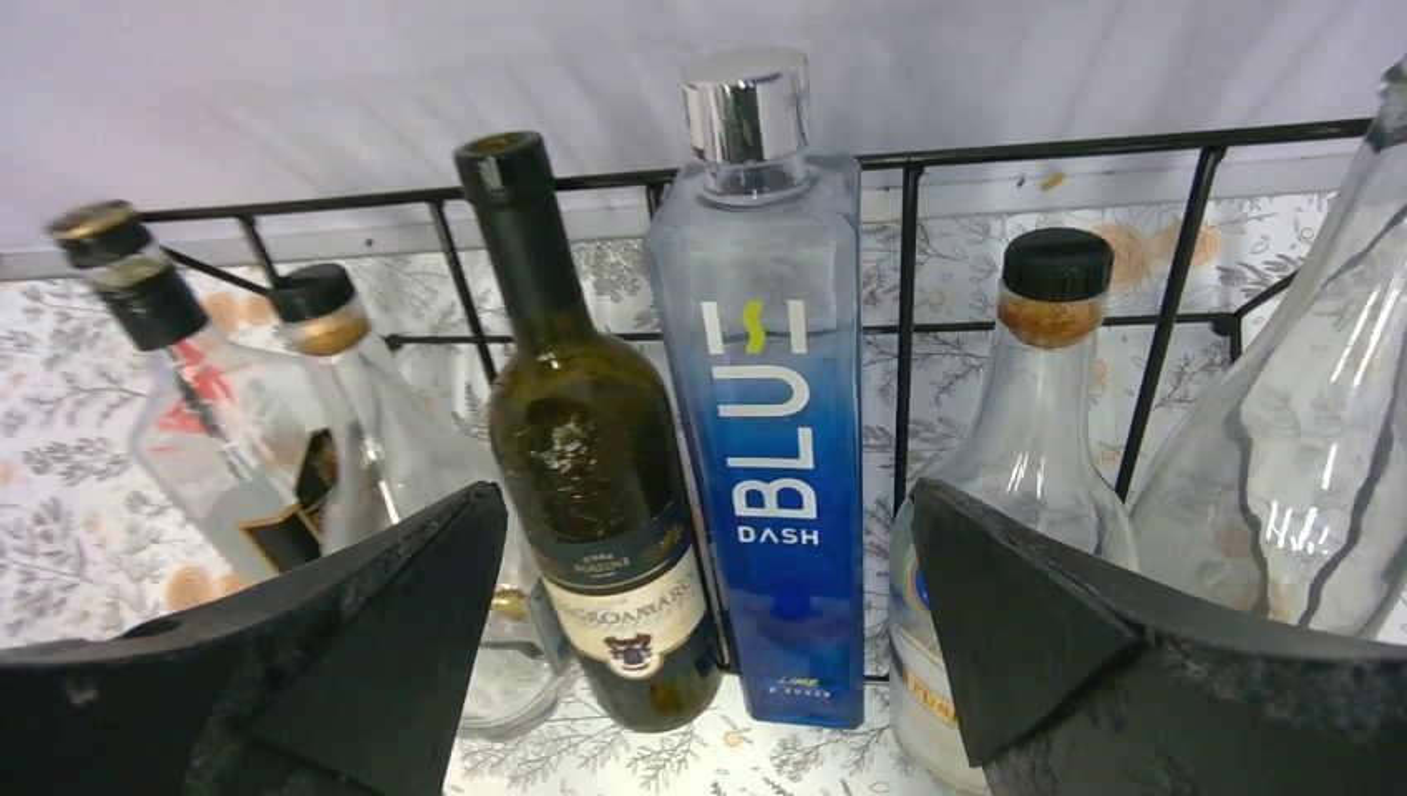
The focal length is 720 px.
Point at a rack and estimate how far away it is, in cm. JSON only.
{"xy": [1208, 141], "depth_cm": 20.1}
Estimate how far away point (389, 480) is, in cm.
29.9
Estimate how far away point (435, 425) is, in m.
0.304
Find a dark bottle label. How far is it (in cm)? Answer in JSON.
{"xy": [628, 592], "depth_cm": 30.4}
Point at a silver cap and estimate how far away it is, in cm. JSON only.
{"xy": [749, 83], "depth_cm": 17.9}
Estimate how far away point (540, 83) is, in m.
0.343
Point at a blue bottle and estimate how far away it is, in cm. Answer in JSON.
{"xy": [754, 228], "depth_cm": 19.3}
